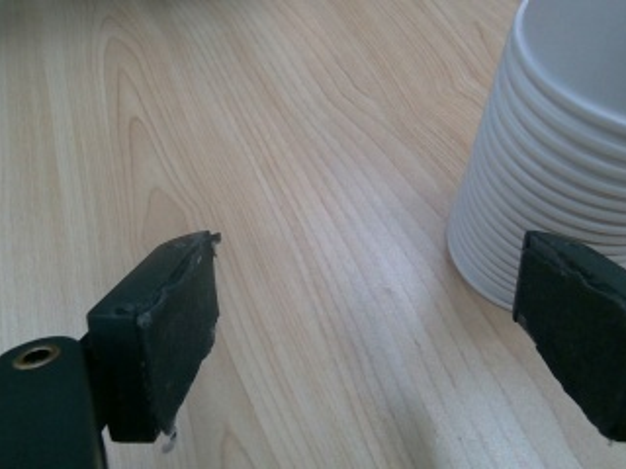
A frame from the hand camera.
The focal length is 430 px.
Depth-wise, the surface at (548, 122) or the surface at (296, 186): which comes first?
the surface at (548, 122)
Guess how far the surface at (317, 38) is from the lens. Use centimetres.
27.9 cm
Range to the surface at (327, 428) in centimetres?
15.6 cm
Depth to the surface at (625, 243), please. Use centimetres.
11.8 cm
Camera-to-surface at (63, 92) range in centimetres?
27.2 cm
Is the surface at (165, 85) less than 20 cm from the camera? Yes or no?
no
